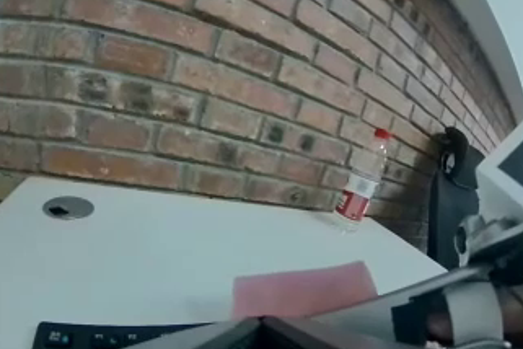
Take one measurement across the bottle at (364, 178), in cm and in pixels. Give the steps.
Real span ~ 21.6 cm
Edges: (342, 228), (387, 132)
Span in the image = sqrt((387 - 342)**2 + (228 - 132)**2) = 106 px
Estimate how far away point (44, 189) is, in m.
0.299
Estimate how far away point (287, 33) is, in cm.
39.5
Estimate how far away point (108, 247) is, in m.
0.248
